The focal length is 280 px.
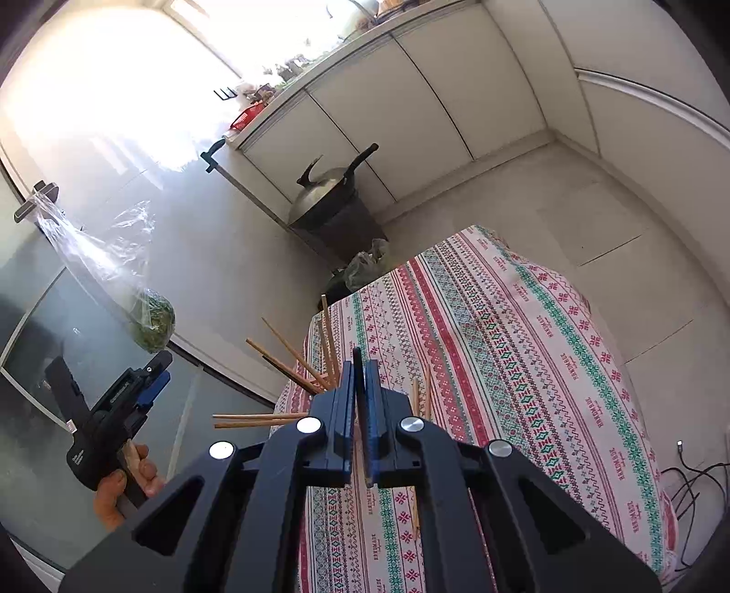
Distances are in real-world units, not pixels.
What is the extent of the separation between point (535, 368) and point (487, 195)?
35.85 inches

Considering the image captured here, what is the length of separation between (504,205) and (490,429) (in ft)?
2.858

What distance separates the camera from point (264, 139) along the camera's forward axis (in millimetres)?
1004

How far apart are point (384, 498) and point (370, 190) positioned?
115.0 cm

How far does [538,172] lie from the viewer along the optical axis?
87.4 cm

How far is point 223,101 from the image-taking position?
106.0 centimetres

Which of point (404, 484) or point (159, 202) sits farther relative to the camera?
point (159, 202)

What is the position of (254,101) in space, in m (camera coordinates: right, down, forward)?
(-0.628, -1.193, 1.272)

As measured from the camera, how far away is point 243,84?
117.9cm

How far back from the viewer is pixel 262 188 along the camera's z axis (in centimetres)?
109.9

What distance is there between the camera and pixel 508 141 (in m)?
0.941

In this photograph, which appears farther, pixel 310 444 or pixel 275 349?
pixel 275 349

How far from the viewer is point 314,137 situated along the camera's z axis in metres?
1.002

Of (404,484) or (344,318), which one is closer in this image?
(404,484)

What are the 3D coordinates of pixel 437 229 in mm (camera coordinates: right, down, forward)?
(307, -286, 1065)

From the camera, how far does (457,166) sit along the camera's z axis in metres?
1.064

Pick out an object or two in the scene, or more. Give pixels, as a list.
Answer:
- dark chopstick (358, 388)
- holder (325, 379)

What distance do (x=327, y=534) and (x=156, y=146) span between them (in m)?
1.131
